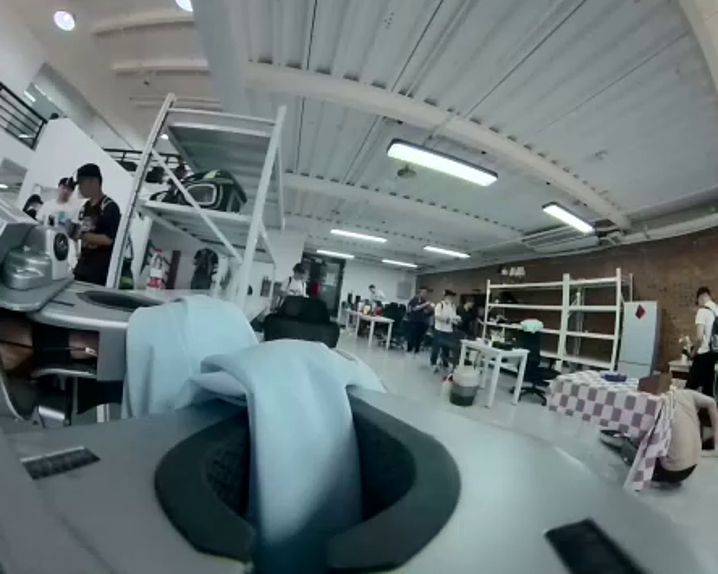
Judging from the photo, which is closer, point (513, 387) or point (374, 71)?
point (374, 71)

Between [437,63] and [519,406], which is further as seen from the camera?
[519,406]

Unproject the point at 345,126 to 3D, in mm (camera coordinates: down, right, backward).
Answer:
(-1660, -99, -2220)

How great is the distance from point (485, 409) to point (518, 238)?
11.178 ft

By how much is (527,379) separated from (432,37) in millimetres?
4524

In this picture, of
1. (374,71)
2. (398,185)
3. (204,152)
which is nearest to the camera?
(204,152)

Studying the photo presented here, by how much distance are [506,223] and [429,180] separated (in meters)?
2.27

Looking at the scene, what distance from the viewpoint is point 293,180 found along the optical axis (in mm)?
3360

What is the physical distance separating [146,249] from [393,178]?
4228 millimetres

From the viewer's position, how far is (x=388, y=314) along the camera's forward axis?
607.0 cm

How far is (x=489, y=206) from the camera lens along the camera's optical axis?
3.76 m

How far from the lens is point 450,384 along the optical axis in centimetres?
344.7

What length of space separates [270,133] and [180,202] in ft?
1.75

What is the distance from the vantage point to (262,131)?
922 millimetres

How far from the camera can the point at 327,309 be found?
1699 millimetres

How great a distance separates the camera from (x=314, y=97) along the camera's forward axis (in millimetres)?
1582

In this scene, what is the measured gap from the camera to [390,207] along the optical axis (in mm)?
3954

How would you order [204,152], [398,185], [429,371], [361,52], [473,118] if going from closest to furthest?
[204,152]
[361,52]
[473,118]
[398,185]
[429,371]

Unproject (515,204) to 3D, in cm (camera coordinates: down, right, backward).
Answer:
(-122.8, 252.1, -351.2)

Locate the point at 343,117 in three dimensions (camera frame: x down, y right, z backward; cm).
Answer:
(-166.3, -10.4, -206.0)

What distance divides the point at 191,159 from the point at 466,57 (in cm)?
201.6

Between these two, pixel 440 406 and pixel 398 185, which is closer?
pixel 440 406

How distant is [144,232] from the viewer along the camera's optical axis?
3040 mm
